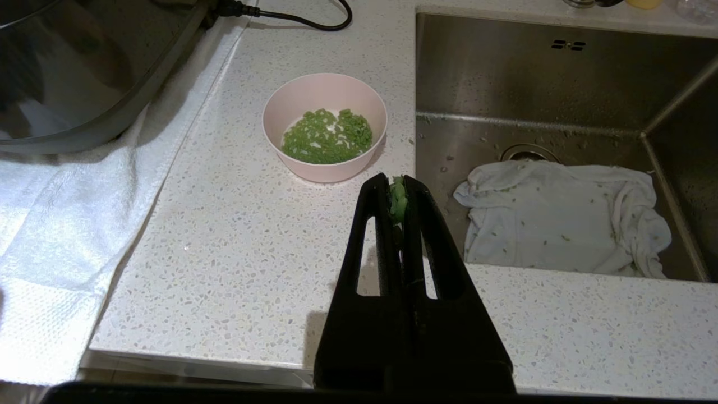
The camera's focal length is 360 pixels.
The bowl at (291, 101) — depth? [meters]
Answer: Approx. 0.37 m
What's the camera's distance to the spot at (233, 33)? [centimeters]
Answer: Approx. 45 cm
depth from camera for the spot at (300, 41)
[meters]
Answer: Approx. 0.45 m
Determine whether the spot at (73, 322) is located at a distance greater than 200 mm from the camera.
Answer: Yes
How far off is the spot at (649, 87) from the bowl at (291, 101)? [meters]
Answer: Approx. 0.58 m
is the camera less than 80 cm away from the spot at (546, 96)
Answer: Yes
